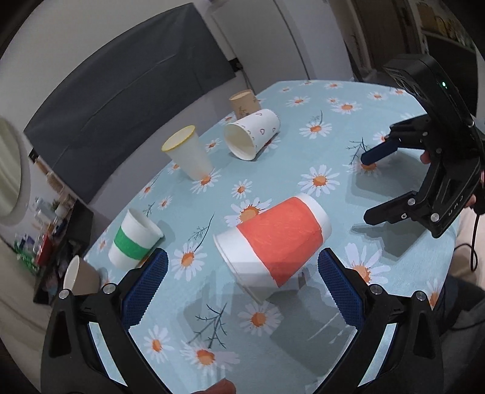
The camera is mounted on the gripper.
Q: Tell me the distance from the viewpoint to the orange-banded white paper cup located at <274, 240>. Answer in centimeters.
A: ~13.8 centimeters
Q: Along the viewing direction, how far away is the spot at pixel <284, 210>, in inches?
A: ~6.0 inches
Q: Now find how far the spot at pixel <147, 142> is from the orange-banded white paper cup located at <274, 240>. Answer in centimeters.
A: ~94.0 centimeters
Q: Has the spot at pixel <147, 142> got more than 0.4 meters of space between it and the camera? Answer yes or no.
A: yes
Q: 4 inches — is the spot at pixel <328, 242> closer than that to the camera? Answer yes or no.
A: no
